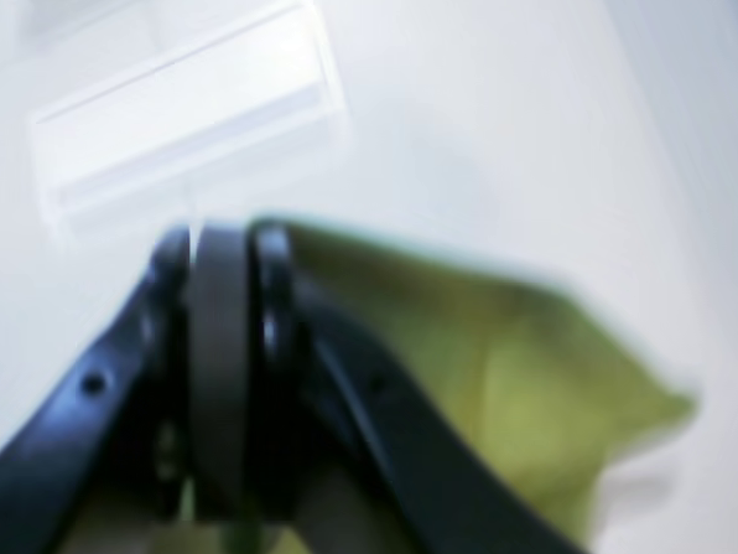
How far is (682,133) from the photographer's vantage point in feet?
1.412

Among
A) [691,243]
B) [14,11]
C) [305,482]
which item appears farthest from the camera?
[14,11]

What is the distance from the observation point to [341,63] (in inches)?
18.78

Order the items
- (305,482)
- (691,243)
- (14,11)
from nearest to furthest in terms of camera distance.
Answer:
(305,482)
(691,243)
(14,11)

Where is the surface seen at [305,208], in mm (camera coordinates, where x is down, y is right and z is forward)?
(-44, -44, 455)

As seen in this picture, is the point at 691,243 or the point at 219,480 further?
the point at 691,243

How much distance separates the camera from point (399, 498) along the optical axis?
6.7cm

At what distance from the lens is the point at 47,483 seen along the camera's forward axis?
0.203 feet

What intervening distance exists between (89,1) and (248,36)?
0.150m

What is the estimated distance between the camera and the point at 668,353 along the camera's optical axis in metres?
0.401

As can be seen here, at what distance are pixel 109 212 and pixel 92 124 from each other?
0.250 feet

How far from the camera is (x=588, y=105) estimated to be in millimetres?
442

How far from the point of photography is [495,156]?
17.49 inches

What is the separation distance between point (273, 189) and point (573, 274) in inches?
7.63

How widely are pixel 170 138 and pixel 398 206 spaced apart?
0.175 metres

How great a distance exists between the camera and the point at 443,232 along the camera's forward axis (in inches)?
17.21

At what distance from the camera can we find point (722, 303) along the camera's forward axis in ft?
1.327

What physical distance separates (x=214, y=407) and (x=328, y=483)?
1.9cm

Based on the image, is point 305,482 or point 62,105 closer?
point 305,482

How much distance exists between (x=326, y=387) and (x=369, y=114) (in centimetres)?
39.7

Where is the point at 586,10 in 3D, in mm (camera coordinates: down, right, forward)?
(-160, 126, 459)

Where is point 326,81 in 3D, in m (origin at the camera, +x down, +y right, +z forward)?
(-0.132, -0.032, 0.476)
